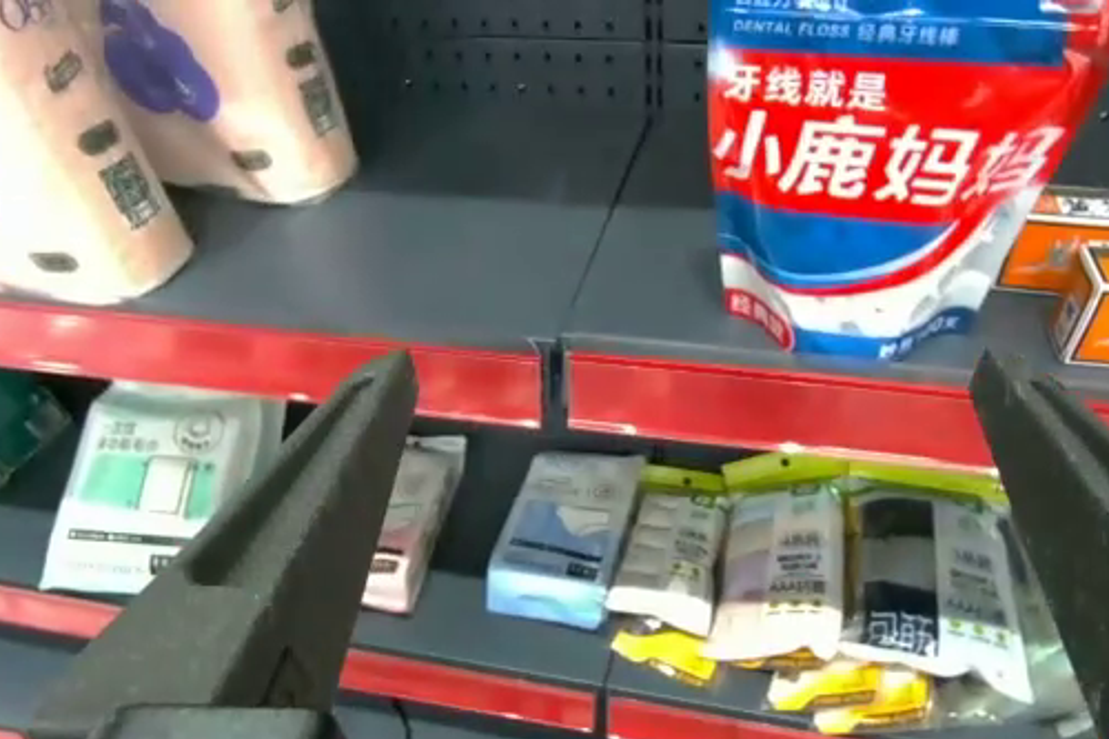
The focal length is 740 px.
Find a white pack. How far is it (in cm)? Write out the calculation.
Pixel: (431, 462)
Edge pixels: (383, 608), (440, 438)
Apparent size = sqrt((440 - 383)^2 + (608 - 438)^2) = 179 px
Actual size ≈ 19.5 cm
Distance = focal length * actual size / apparent size = 740 * 19.5 / 179 = 80.6 cm
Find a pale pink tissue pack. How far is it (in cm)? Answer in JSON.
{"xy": [52, 220], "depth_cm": 37.8}
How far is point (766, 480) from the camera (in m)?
0.742
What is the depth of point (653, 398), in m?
0.355
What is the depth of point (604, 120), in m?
0.544
